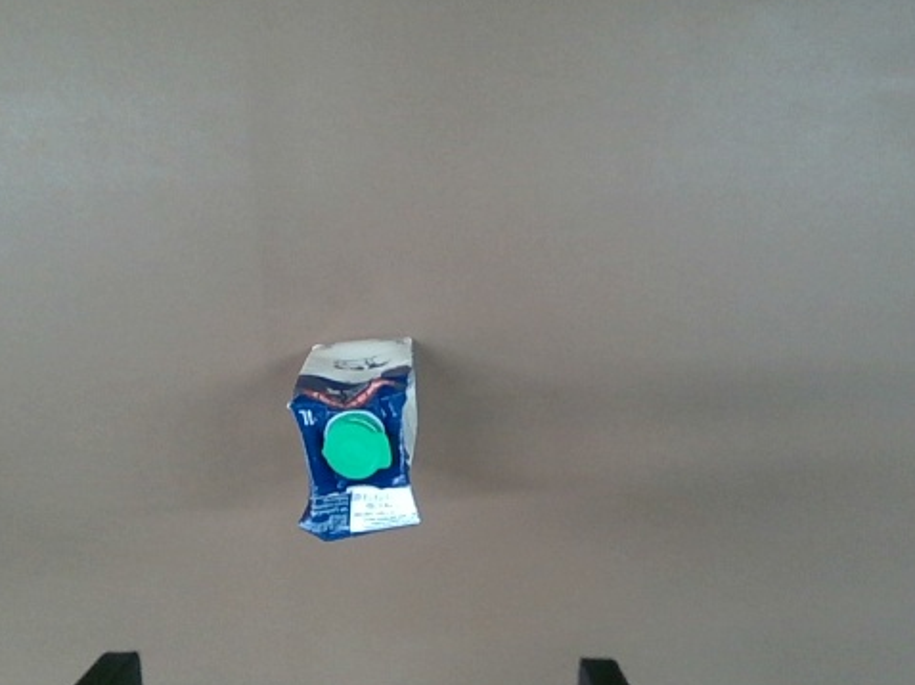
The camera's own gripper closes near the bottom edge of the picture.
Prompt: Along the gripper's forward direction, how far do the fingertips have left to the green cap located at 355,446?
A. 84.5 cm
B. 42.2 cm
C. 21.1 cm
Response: C.

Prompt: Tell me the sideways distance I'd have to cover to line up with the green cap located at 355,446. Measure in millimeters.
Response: left by 18 mm

